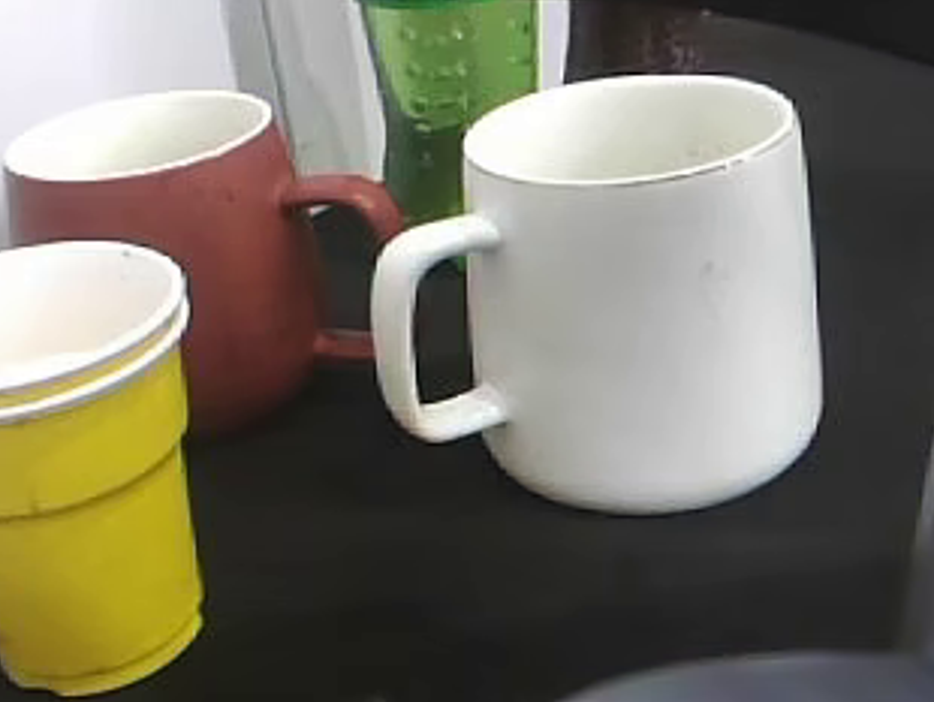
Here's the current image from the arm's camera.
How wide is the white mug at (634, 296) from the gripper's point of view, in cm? roughly 10.9 cm
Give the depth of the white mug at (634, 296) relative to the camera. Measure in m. roughly 0.333 m
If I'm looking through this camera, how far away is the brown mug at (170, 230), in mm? roughly 394 mm
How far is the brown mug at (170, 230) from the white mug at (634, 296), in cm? roughly 13.2 cm
